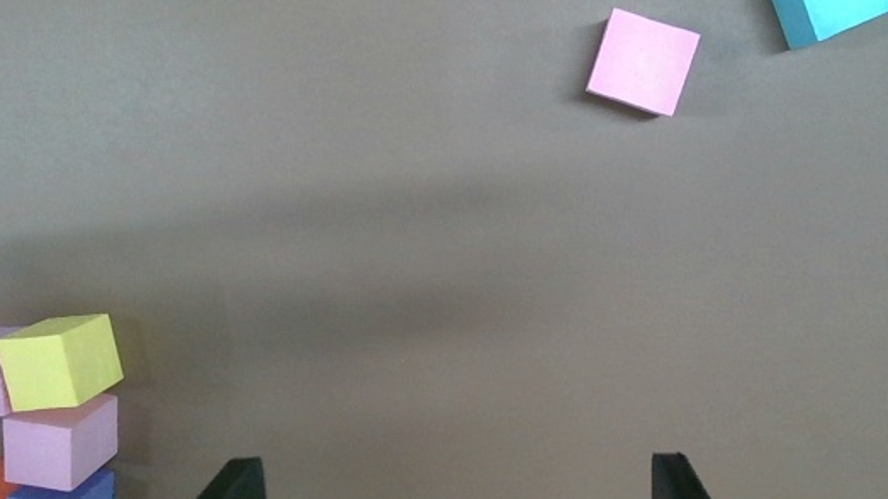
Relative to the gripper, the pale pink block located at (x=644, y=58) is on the right.
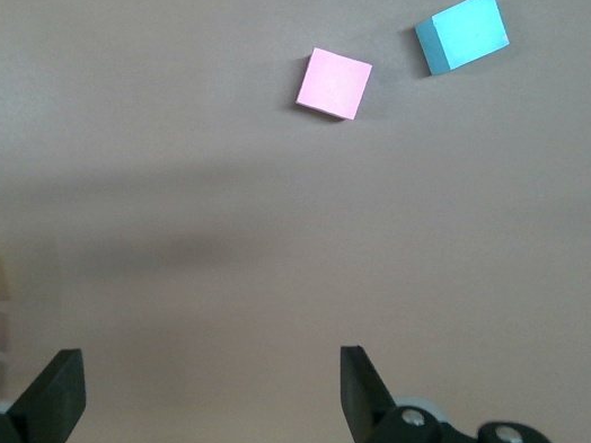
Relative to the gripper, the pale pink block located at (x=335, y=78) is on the right.
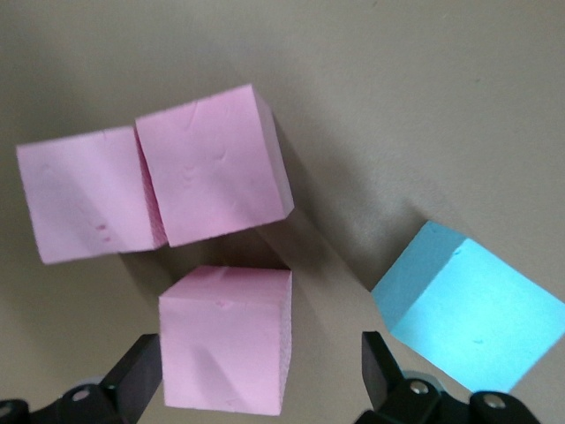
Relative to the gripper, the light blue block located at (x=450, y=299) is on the right.
